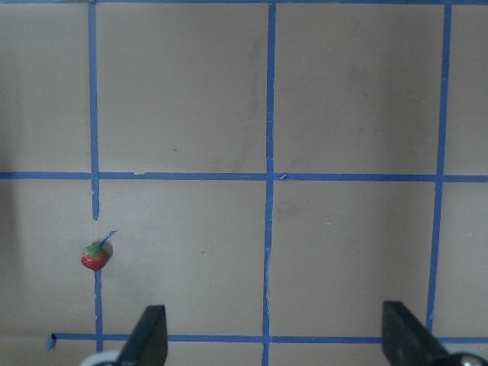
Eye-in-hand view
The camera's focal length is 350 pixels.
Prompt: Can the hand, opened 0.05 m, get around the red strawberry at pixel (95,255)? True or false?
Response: True

